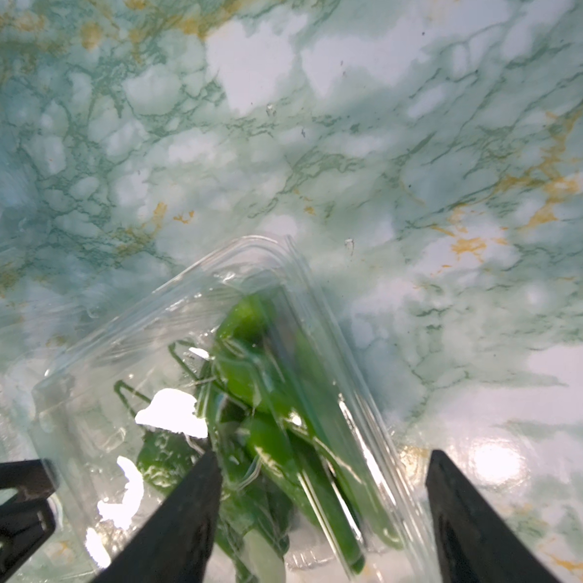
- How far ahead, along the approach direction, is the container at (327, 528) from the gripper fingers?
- 2.3 cm ahead.
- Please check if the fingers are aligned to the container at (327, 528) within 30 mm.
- No
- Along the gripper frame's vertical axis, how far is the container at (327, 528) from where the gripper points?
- Go 6.8 cm down.
